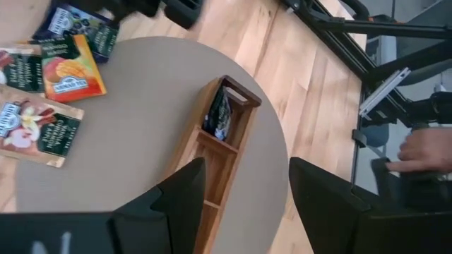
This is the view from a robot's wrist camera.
The TCP must translate sideways to align with the wooden tray at (215, 152), by 2.9 cm left.
For the fingertips to be even with the wooden tray at (215, 152), the arm must advance 21.1 cm.
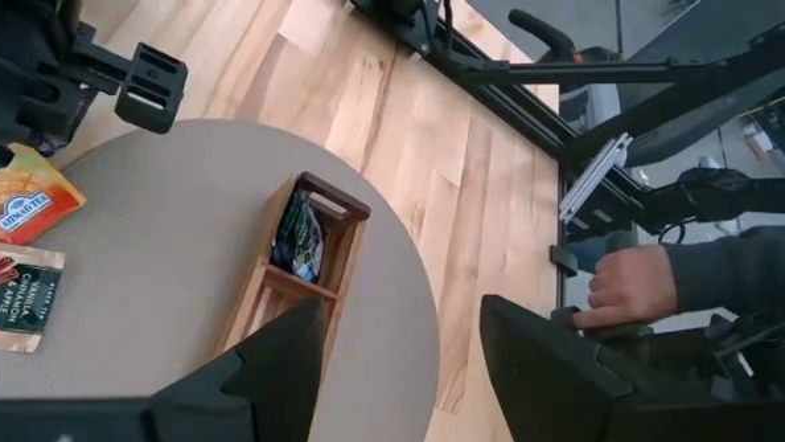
The TCP must translate sideways to align with the orange packet at (23, 195), by 24.5 cm left.
For the fingertips to be even with the long wooden tray at (296, 286), the arm must advance 21.6 cm.
